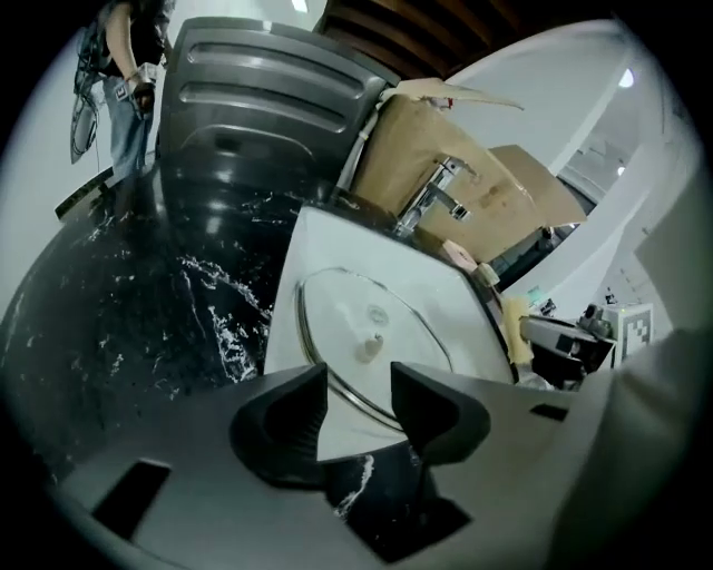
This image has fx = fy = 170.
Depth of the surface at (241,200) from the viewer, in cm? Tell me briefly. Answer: 16.5 cm.
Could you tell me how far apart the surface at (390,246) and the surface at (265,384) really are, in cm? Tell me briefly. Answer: roughly 32.4 cm
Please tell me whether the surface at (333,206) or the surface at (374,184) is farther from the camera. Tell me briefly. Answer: The surface at (374,184) is the more distant one.
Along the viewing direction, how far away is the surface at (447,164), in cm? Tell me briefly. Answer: 25.1 cm or so.
